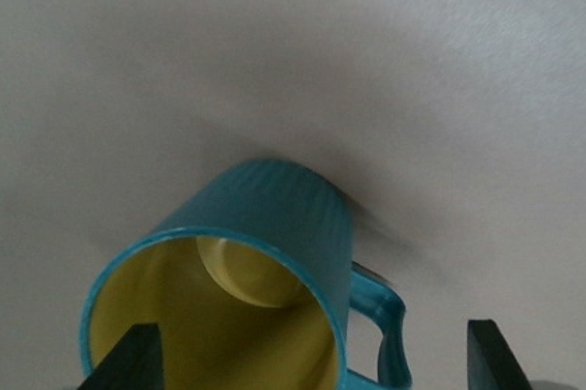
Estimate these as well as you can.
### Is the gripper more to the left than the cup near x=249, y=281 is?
no

